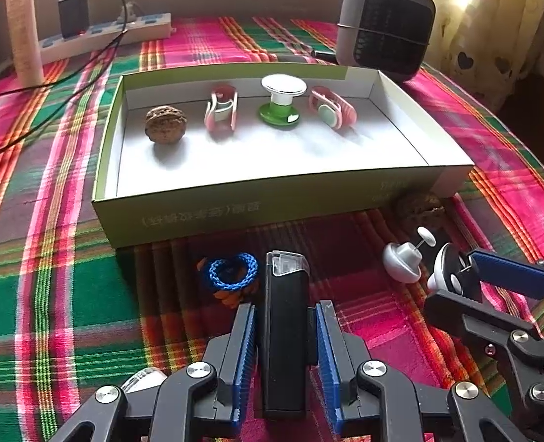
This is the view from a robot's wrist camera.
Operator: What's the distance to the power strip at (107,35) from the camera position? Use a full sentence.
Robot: The distance from the camera to the power strip at (107,35) is 33.0 cm.
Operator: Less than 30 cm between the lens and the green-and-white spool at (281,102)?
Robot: Yep.
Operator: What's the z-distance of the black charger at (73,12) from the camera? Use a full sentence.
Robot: The estimated depth of the black charger at (73,12) from the camera is 29.6 cm.
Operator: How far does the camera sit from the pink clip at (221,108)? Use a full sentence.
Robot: In this image, the depth of the pink clip at (221,108) is roughly 22.4 cm.
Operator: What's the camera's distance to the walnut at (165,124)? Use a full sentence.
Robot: The walnut at (165,124) lies at roughly 18.9 cm from the camera.
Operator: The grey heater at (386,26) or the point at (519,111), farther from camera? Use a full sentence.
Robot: Ranking the grey heater at (386,26) and the point at (519,111) by depth, the farther comes out as the point at (519,111).
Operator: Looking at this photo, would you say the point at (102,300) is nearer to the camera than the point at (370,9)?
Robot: Yep.
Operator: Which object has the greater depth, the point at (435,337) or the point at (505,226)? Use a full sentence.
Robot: Comparing the point at (505,226) and the point at (435,337), the more distant object is the point at (505,226).
